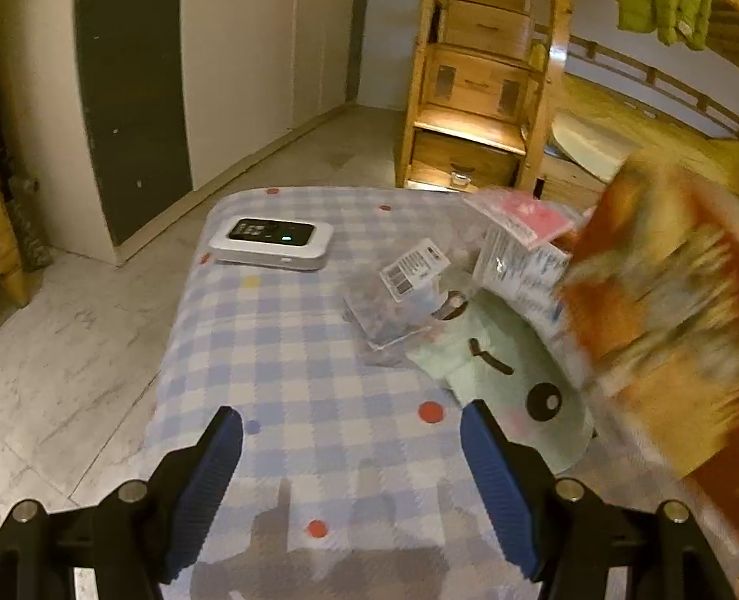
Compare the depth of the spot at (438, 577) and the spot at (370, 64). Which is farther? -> the spot at (370, 64)
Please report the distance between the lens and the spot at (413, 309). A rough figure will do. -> 10 in
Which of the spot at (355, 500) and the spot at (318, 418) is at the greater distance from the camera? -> the spot at (318, 418)
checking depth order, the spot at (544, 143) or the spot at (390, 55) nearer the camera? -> the spot at (544, 143)
